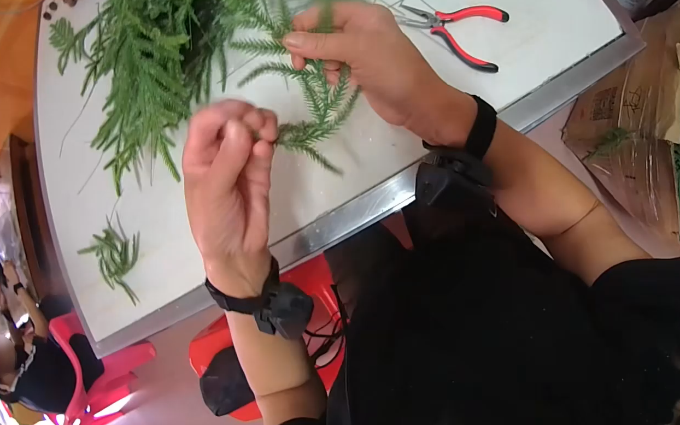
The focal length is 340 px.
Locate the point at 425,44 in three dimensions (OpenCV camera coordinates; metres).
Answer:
(0.095, -0.186, 0.330)

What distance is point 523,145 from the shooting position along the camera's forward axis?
0.24m

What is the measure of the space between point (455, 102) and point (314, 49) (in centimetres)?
10.5

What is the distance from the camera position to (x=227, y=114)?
18.1cm

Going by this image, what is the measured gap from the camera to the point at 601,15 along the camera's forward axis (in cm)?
26.9

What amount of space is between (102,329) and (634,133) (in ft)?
4.06

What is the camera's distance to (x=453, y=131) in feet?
0.75

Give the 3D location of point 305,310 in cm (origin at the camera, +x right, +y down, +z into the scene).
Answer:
(-2.5, 7.2, 23.6)

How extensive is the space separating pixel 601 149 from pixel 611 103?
0.14 m

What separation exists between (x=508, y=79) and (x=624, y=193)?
704mm

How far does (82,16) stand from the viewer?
541 mm

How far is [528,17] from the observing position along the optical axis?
0.974 feet

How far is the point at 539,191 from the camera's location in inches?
10.04

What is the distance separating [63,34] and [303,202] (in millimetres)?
780

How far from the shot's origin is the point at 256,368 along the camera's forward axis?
32.0 cm

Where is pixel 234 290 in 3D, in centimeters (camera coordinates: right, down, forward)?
(-8.4, 6.3, 25.5)

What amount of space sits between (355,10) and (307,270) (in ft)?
2.91

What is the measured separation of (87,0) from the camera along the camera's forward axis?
51.8cm
